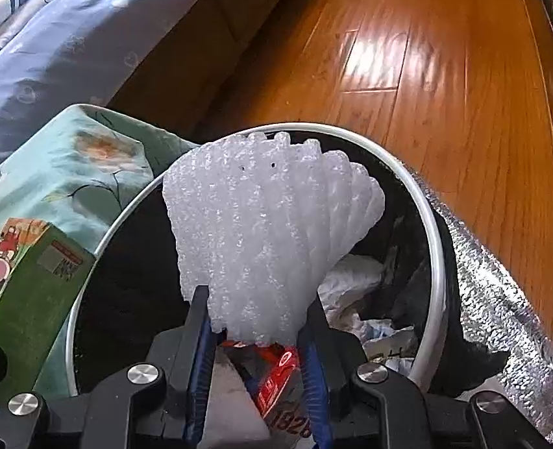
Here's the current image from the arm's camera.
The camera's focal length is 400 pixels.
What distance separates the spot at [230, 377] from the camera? 0.250 m
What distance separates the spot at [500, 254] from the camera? 0.570 m
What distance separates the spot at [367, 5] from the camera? 1.139 m
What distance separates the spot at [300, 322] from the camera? 0.095 m
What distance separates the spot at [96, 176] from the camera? 0.304 m
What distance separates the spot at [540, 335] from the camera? 0.309 m
